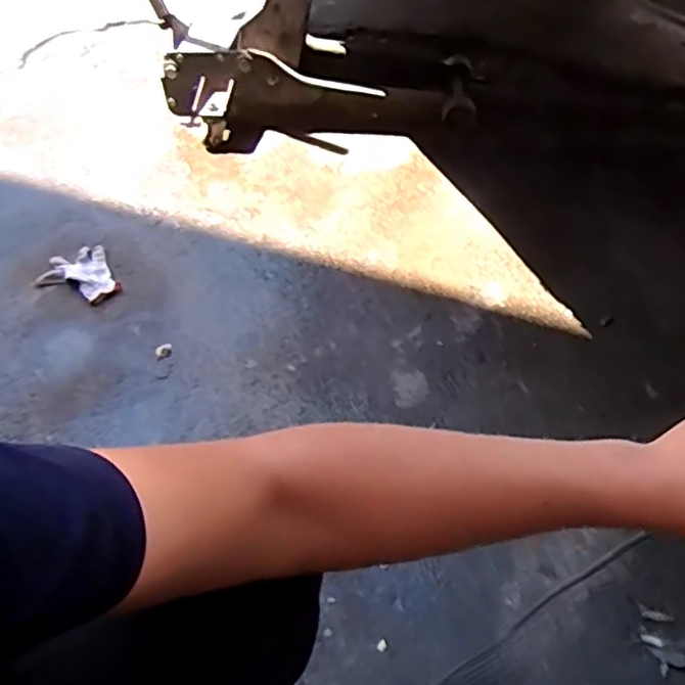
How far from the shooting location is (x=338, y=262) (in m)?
1.260

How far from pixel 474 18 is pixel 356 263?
3.935 ft

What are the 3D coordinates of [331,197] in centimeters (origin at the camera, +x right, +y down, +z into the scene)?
(-2.3, -31.0, 137.7)

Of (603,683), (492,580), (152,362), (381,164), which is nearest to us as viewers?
(603,683)

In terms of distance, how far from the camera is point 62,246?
134.2 cm

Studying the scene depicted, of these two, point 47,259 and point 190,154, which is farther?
point 190,154

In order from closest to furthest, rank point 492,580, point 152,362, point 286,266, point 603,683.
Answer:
point 603,683
point 492,580
point 152,362
point 286,266

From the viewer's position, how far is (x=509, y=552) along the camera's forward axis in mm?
876

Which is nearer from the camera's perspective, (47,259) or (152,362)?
(152,362)

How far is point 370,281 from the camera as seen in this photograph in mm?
1217

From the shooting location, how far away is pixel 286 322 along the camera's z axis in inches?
45.46

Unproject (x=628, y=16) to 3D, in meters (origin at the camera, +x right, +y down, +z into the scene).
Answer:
(0.887, -1.010, 1.996)

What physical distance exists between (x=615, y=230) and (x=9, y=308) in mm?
1203

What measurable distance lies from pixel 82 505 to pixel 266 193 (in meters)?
1.196

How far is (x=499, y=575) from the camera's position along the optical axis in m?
0.855

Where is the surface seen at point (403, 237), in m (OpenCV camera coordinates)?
(0.122, -0.210, 1.292)

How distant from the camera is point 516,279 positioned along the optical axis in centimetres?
120.5

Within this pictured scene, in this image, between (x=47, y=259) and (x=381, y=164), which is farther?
(x=381, y=164)

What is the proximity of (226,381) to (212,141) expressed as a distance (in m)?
0.687

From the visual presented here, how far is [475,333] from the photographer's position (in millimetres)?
1113

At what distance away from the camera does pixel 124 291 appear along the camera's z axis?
1233 mm

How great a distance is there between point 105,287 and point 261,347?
345 mm

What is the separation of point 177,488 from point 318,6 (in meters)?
2.021
